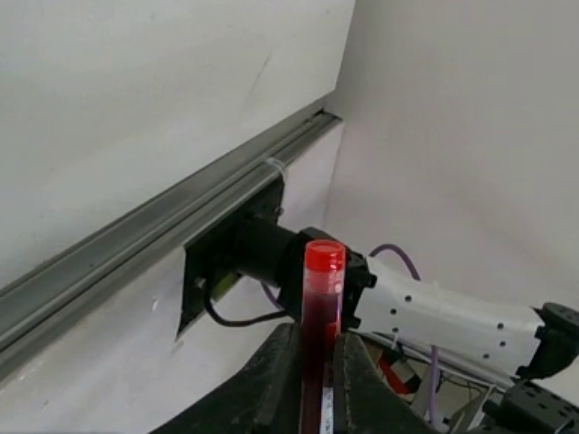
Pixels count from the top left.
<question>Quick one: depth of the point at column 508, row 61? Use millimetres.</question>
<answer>~721 mm</answer>
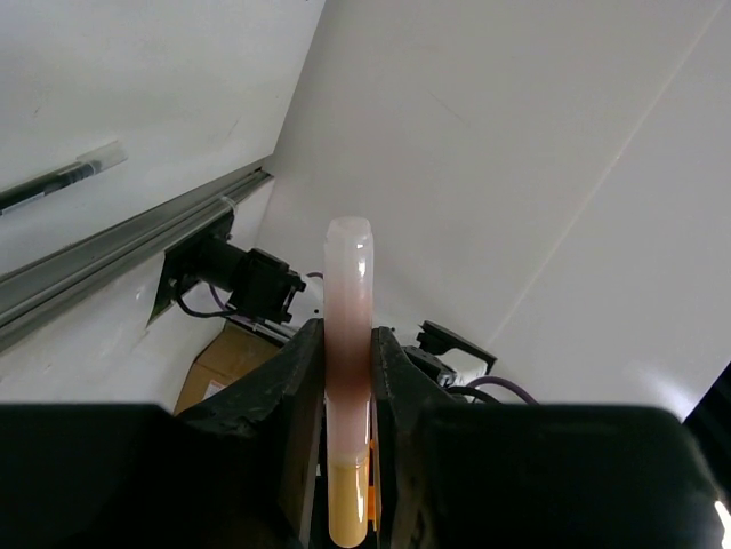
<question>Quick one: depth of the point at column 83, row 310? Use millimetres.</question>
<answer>~396 mm</answer>
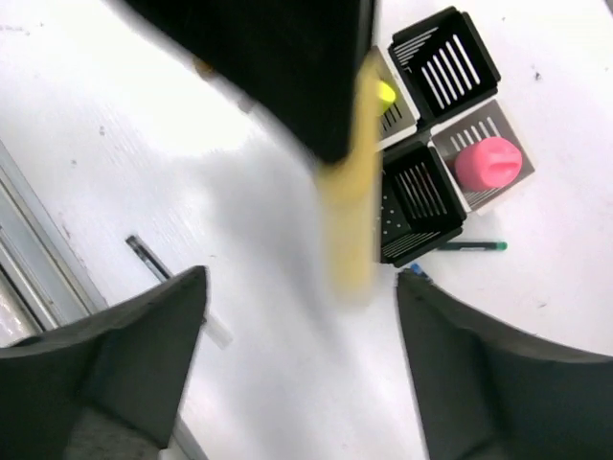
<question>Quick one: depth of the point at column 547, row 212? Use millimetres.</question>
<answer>~451 mm</answer>
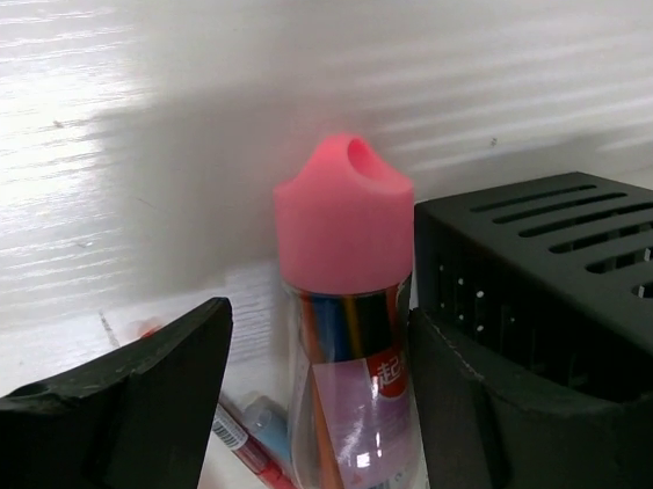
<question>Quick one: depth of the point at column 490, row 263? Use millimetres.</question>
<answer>~126 mm</answer>
